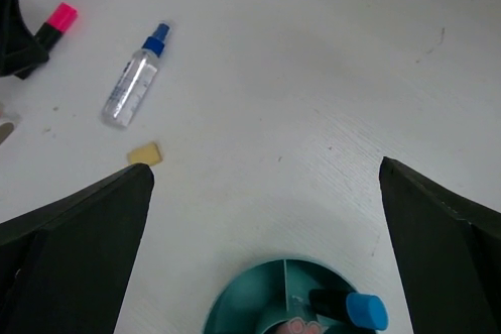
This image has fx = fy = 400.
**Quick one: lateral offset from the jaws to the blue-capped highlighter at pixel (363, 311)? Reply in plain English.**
Approximately 7.0 cm right.

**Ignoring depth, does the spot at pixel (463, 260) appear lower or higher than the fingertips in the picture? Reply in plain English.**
The spot at pixel (463, 260) is lower in the picture.

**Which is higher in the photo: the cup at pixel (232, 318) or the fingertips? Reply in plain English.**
The fingertips are higher in the photo.

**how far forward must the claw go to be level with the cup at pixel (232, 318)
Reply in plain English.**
1.9 cm in the pointing direction.

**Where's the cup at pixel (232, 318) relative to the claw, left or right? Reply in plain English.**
The answer is left.

